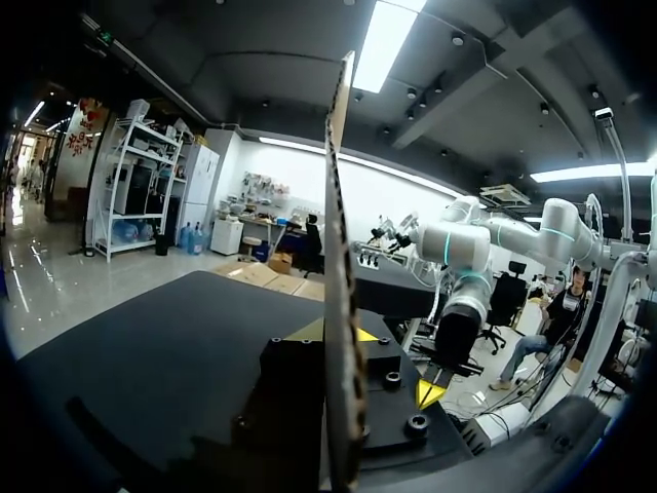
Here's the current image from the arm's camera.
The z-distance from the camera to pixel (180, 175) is 301.5 cm.
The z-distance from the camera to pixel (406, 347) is 142.5 cm.
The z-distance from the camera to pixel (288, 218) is 486.5 cm.
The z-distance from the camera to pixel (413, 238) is 141.9 cm.
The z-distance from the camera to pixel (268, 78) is 302.0 cm.
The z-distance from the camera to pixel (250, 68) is 266.6 cm.
